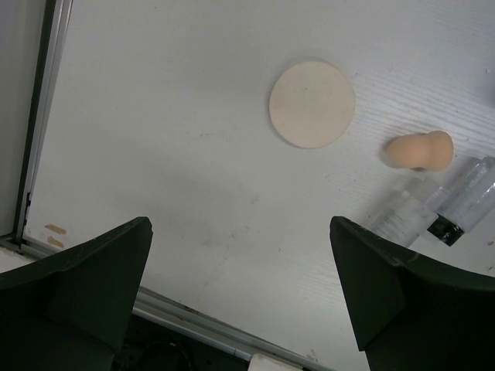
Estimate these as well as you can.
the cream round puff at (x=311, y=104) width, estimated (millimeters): 87
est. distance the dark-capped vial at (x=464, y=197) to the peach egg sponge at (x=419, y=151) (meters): 0.062
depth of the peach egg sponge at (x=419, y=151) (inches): 11.1
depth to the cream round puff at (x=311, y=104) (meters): 0.313
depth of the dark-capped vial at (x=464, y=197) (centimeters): 28.3
